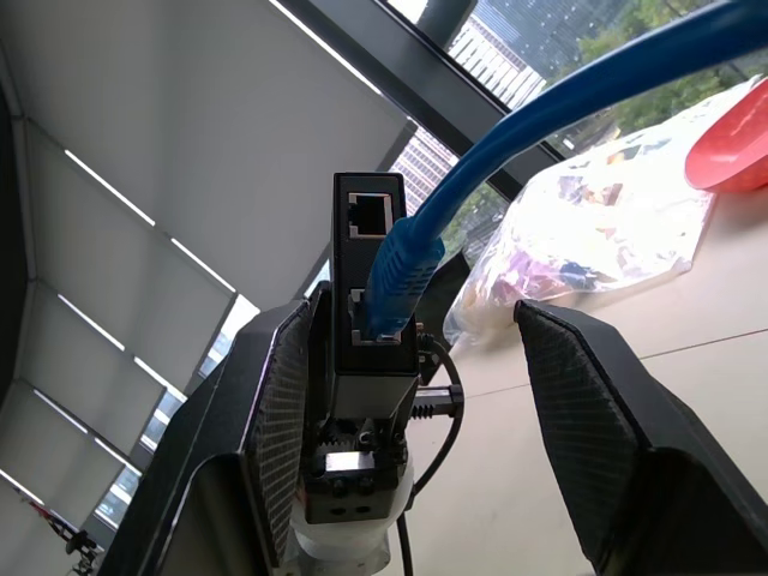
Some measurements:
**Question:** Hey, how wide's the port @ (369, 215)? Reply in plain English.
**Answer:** Width-wise, the port @ (369, 215) comes in at 0.5 inches.

